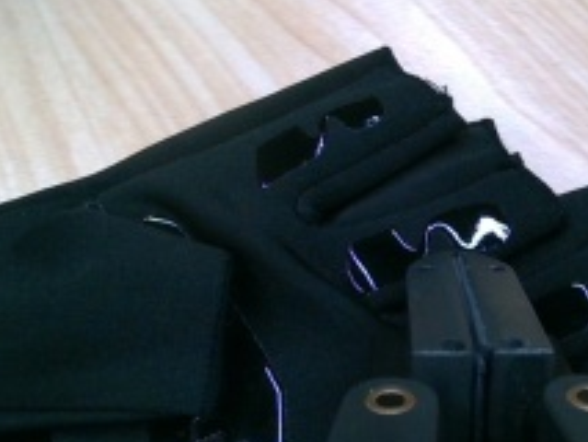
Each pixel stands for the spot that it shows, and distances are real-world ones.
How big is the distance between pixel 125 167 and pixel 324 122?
0.043 m

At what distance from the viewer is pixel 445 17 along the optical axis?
0.516ft

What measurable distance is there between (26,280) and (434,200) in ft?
0.239

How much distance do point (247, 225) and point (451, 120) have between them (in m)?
0.049

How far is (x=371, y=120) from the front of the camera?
13.0 cm

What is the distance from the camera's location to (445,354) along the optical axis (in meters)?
0.071

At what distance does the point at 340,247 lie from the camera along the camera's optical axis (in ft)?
0.357

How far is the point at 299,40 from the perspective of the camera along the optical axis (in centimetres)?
16.2

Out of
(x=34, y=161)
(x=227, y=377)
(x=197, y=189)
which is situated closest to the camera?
(x=227, y=377)

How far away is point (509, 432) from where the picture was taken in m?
0.070

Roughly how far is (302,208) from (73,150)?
0.230 ft

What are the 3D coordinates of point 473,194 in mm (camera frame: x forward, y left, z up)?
(110, -34, 5)

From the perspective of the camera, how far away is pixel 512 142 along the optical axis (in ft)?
0.442

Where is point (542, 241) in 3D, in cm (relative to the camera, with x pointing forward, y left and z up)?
(10.3, -4.5, -0.4)

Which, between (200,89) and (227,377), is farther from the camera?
(200,89)

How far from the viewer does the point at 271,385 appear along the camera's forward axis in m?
0.097

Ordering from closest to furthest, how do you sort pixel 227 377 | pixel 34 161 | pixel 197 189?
pixel 227 377, pixel 197 189, pixel 34 161

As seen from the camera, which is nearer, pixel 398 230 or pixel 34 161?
pixel 398 230

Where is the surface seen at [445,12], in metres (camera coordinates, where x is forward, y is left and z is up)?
(0.158, -0.041, 0.055)

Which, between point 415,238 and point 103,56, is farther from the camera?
point 103,56

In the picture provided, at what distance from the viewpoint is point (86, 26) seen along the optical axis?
0.583 feet

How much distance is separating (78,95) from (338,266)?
0.094 meters

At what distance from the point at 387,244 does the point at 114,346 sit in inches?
1.91
